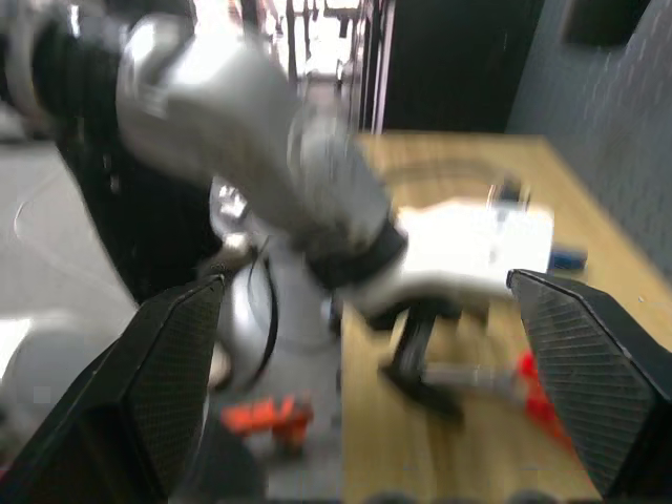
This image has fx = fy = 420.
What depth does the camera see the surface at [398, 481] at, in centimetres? About 23.9 cm.
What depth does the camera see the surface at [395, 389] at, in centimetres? 27.0 cm, roughly.
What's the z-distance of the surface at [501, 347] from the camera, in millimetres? Its depth is about 309 mm.
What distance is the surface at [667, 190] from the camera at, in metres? Around 0.367 m.
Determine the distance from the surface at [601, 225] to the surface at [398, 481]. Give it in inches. Just about 14.2 in.
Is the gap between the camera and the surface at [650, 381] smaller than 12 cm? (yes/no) yes
